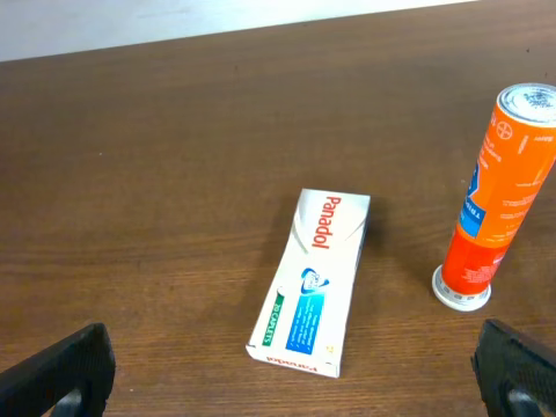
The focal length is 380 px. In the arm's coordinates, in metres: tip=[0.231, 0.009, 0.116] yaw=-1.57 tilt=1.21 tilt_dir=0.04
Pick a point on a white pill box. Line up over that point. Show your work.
White pill box: pixel (298, 336)
Where the gripper would land: below the picture
Error right in the picture ≈ -0.010 m
Error up in the picture ≈ 0.049 m
Picture right, in the arm's axes = (cos(yaw), sin(yaw)) = (cos(-1.57), sin(-1.57)) = (0.001, -1.000)
Picture up, in the arm's axes = (-sin(yaw), cos(yaw)) = (1.000, 0.001)
Move = error right × picture right + error up × picture up = -0.010 × (0.001, -1.000) + 0.049 × (1.000, 0.001) = (0.049, 0.010) m
Goal = tip + move = (0.231, 0.009) + (0.049, 0.010) = (0.280, 0.019) m
Distance to move = √(0.049² + 0.010²) = 0.050 m
Lined up before moving (within 0.02 m)? 0.050 ≥ 0.02, so no
